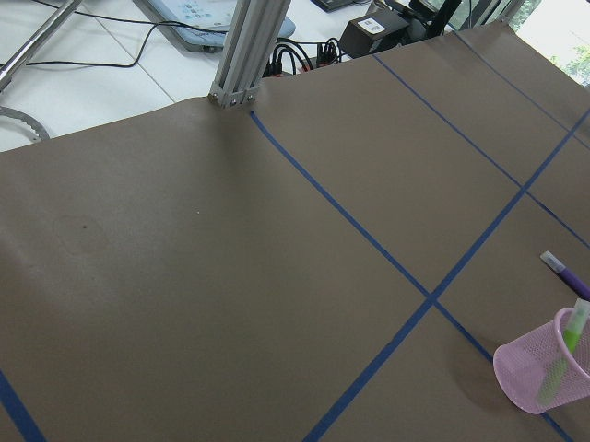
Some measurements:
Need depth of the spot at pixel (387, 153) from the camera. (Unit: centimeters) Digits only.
68.5
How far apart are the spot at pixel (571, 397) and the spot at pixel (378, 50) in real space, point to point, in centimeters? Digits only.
87.5
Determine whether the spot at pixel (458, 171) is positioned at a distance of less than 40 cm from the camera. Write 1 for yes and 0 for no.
0
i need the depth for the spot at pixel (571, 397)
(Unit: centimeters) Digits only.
44.3
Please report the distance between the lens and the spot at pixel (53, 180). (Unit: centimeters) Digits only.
42.9
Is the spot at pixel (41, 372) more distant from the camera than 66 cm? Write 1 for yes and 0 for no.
0
